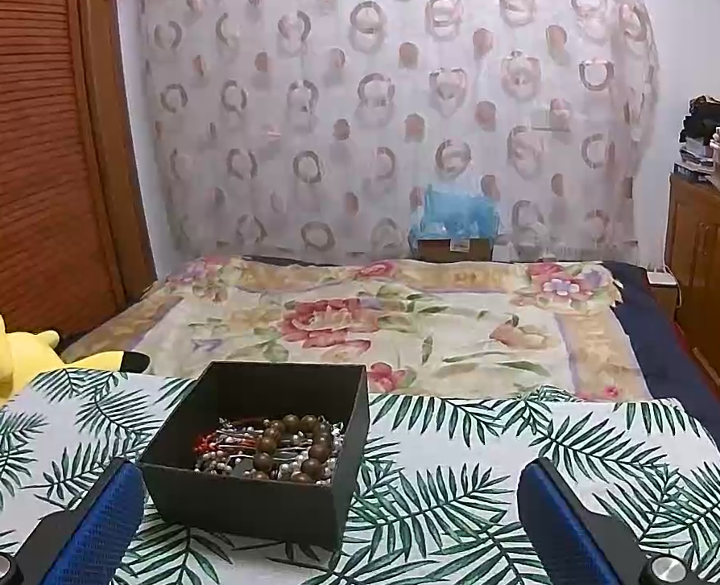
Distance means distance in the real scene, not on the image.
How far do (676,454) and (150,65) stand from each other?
250.9 centimetres

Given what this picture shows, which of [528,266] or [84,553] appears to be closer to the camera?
[84,553]

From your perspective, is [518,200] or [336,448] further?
[518,200]

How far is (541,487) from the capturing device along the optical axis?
0.100 metres

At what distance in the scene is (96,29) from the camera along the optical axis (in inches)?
72.07

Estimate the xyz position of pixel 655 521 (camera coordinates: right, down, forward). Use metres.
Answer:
(0.196, 0.144, 0.258)

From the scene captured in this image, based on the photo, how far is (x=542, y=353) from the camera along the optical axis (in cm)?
101.4

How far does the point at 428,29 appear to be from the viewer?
186.6cm

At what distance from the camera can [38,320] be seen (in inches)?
42.87

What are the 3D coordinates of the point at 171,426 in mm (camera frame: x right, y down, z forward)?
(-131, 92, 319)

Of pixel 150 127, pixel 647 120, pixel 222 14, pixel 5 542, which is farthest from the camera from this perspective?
pixel 150 127

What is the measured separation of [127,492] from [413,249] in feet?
6.864

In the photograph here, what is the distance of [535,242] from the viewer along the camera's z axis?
2.078 meters

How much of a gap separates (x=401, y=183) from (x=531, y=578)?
6.586ft

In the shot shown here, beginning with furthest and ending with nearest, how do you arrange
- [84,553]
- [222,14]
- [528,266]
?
[222,14]
[528,266]
[84,553]

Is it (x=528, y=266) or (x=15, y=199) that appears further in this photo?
(x=528, y=266)

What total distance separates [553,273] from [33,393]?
52.83 inches

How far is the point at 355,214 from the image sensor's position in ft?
7.272

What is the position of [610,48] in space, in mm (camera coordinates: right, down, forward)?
(1051, -1035, 1709)

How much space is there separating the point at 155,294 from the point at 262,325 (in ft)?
1.318

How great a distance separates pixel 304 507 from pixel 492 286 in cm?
117.0

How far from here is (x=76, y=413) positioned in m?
0.422

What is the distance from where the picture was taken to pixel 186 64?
2071mm
